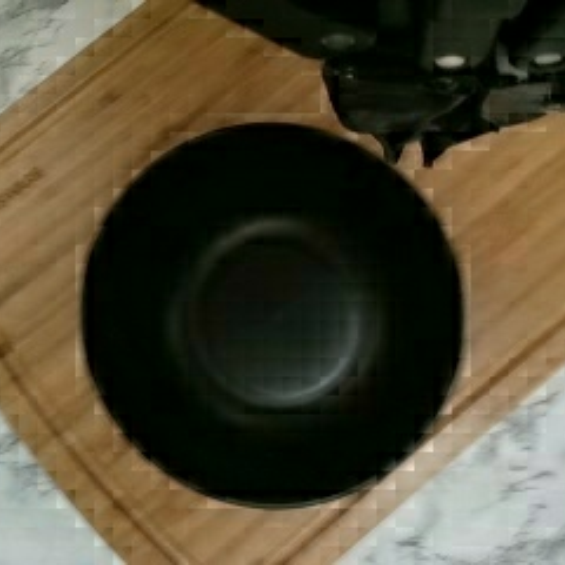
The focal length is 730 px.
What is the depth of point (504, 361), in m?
0.374
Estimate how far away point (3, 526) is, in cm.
38.7
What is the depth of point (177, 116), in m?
0.400
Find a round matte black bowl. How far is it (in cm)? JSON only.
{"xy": [274, 311], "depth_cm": 37.6}
